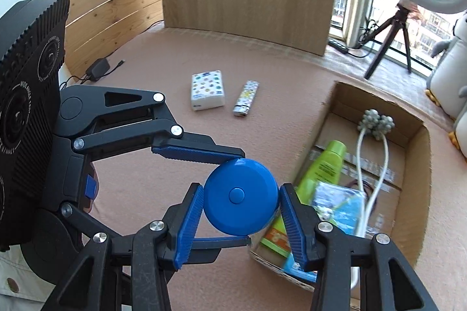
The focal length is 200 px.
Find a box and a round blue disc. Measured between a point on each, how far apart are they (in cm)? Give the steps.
Box: pixel (207, 93), depth ≈ 31.5 cm
Round blue disc: pixel (240, 190), depth ≈ 10.9 cm
Difference in the image plane ≈ 11.2 cm
Depth difference = 31.5 - 10.9 = 20.6 cm
Total distance = sqrt(difference in the image plane^2 + depth difference^2) = sqrt(11.2^2 + 20.6^2) = 23.4 cm
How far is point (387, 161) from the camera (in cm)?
22.3
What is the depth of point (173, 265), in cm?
6.2
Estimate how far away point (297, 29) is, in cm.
40.8
